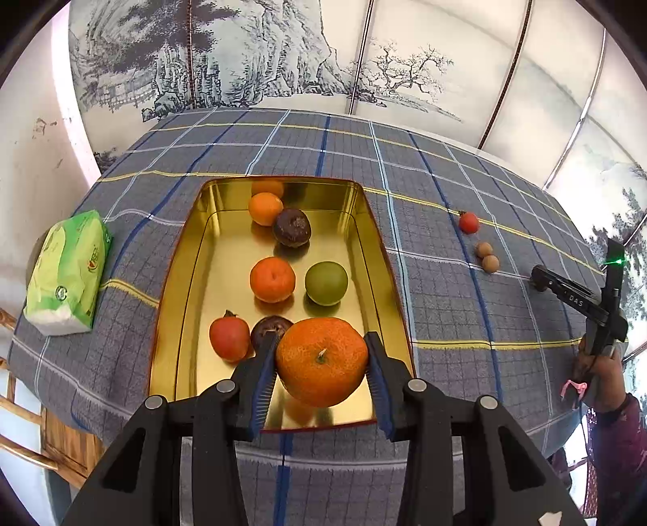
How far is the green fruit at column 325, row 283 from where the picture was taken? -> Roughly 204mm
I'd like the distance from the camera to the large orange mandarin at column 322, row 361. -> Roughly 89mm
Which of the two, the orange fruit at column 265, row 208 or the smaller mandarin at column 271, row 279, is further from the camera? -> The orange fruit
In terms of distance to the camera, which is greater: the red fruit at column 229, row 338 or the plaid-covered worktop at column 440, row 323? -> The plaid-covered worktop
